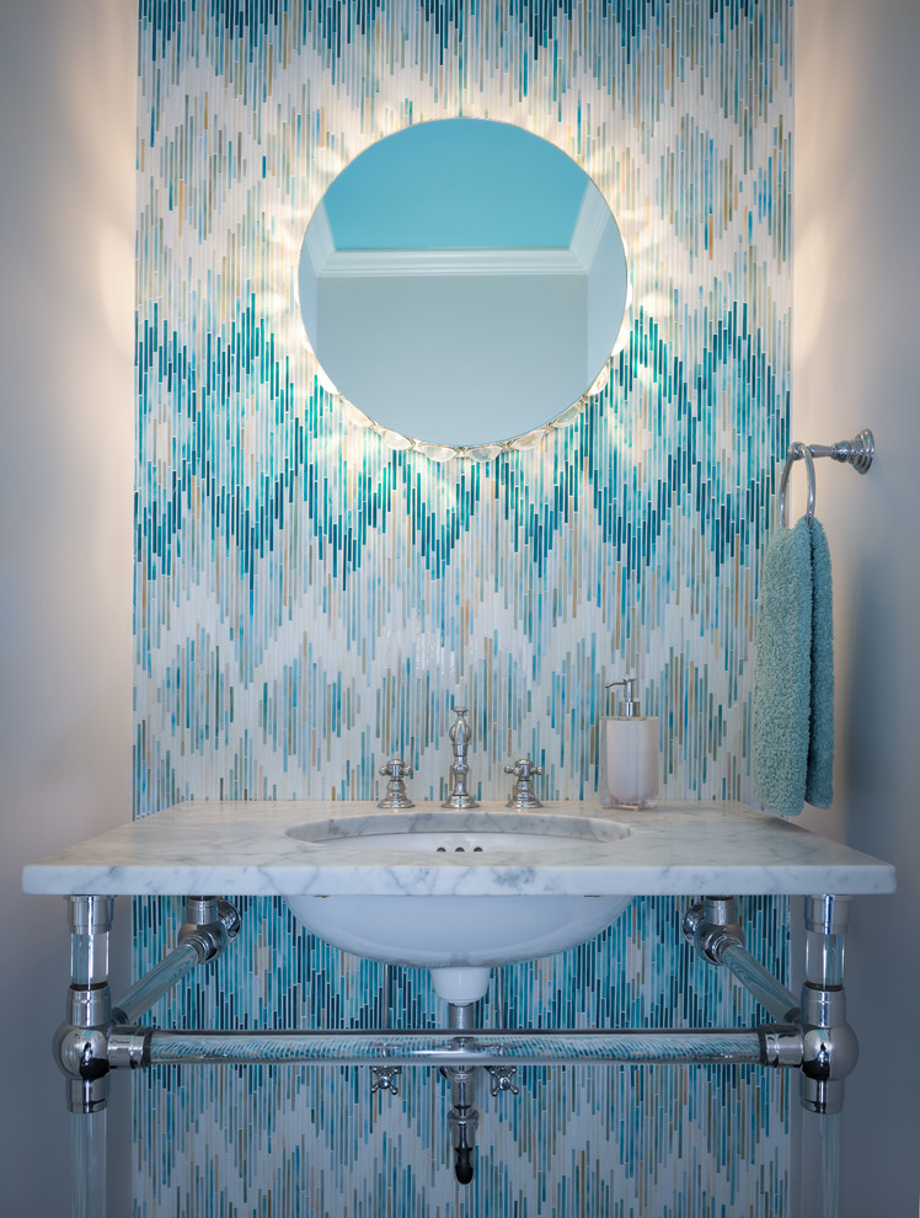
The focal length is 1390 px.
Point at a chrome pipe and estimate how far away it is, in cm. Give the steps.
Pixel: (444, 1047)
Endpoints: (110, 1047), (793, 1037)
Apparent size = √((793 − 110)² + (1047 − 1037)²) = 683 px
Physical size ≈ 73.4 cm
Depth = focal length × physical size ÷ apparent size = 1390 × 73.4 ÷ 683 = 149.4 cm
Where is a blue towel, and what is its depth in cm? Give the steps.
Pixel: (793, 674)
Endpoints: (791, 815), (803, 517)
Apparent size = √((803 − 791)² + (815 − 517)²) = 298 px
Physical size ≈ 35.2 cm
Depth = focal length × physical size ÷ apparent size = 1390 × 35.2 ÷ 298 = 164.2 cm
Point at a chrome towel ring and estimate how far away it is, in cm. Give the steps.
Pixel: (835, 453)
Endpoints: (780, 492), (872, 436)
Apparent size = √((872 − 780)² + (492 − 436)²) = 108 px
Physical size ≈ 13.0 cm
Depth = focal length × physical size ÷ apparent size = 1390 × 13.0 ÷ 108 = 167.3 cm
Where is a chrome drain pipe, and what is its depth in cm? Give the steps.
Pixel: (461, 1095)
Endpoints: (460, 1003), (464, 1184)
Apparent size = √((464 − 460)² + (1184 − 1003)²) = 181 px
Physical size ≈ 22.2 cm
Depth = focal length × physical size ÷ apparent size = 1390 × 22.2 ÷ 181 = 170.5 cm
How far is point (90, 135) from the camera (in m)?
1.777
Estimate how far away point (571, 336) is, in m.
1.893
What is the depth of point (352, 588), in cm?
189.1
